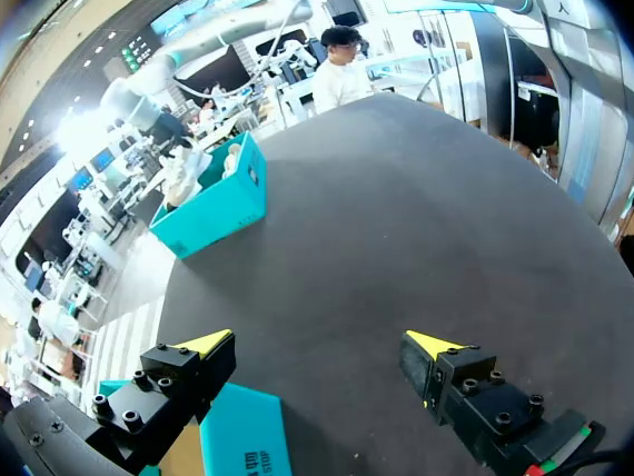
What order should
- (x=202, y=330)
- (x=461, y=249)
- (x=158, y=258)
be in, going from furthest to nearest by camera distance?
(x=158, y=258), (x=202, y=330), (x=461, y=249)

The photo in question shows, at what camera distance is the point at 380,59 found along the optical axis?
1.761 metres

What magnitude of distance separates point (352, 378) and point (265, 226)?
1.271 feet

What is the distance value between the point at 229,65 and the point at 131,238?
15.699 feet

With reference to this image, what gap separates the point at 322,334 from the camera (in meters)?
0.315

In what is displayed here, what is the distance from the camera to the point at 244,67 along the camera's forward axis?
470.1cm

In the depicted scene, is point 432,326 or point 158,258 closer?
point 432,326

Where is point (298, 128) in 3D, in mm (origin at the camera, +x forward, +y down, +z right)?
(961, -485, -81)

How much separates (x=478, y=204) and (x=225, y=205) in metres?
0.536

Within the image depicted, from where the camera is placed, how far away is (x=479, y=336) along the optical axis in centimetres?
22.3

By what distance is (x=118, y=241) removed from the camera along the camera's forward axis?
410.0 cm

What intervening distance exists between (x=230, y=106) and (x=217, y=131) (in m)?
1.859

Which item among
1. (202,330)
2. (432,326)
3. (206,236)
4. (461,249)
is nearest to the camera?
(432,326)

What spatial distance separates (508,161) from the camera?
38.6cm

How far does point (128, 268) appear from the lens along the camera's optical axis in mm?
2784

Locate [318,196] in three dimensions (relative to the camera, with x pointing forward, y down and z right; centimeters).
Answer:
(54.3, -9.7, 0.4)

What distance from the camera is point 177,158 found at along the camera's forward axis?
56.7 centimetres

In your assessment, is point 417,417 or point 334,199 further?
point 334,199

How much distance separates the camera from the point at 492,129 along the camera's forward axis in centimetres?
157.2

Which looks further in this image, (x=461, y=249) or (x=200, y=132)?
(x=200, y=132)

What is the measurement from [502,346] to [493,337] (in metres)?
0.018

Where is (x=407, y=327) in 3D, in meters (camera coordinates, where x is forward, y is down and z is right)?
(0.274, 0.116, 0.118)

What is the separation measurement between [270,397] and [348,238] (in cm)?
29.1
